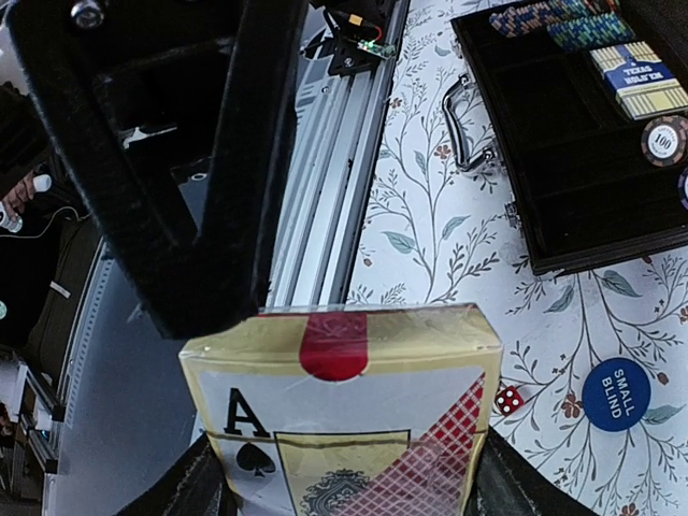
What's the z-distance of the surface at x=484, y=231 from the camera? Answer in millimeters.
Approx. 268 mm
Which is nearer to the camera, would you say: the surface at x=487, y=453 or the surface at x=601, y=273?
The surface at x=487, y=453
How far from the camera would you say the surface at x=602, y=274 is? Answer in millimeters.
Approx. 211 mm
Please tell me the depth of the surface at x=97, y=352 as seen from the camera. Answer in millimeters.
Approx. 480 mm
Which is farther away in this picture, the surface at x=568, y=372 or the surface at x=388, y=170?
The surface at x=388, y=170
